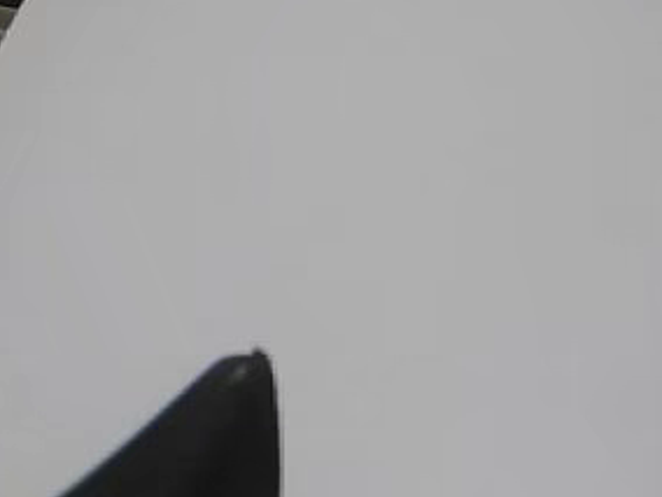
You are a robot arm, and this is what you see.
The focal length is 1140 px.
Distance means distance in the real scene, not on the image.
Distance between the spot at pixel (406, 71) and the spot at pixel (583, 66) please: 7.9 cm.
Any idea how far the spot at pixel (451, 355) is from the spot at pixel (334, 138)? 12.1 cm.
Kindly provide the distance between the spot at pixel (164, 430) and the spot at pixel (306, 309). 33.6 cm.
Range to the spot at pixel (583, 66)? 48.8 cm.
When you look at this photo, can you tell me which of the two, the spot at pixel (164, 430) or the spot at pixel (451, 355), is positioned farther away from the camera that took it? The spot at pixel (451, 355).
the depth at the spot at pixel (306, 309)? 43.9 cm.
